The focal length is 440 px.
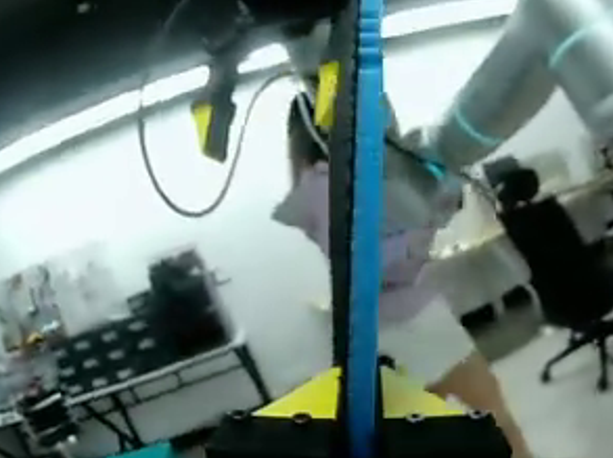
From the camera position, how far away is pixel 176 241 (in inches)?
122.15

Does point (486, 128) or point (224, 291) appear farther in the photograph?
point (224, 291)

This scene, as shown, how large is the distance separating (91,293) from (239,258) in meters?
1.147

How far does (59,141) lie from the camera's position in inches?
112.91

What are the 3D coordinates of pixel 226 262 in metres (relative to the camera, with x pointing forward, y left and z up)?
(3.113, 0.567, -0.240)

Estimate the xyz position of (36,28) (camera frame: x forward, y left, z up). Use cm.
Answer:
(259.7, 206.5, 142.4)

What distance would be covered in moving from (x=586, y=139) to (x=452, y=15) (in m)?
1.742

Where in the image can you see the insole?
(362,214)

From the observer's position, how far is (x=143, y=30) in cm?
283.6

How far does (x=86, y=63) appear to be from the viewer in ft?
9.158

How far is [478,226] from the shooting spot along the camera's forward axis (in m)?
3.243

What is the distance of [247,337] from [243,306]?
22.7cm

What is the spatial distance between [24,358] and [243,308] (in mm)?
1894

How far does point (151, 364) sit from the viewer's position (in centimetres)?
269.7

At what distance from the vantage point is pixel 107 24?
280.5 cm

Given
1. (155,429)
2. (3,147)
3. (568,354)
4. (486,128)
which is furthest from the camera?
(155,429)

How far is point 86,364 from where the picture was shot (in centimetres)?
267.9

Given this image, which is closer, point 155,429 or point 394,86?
point 155,429
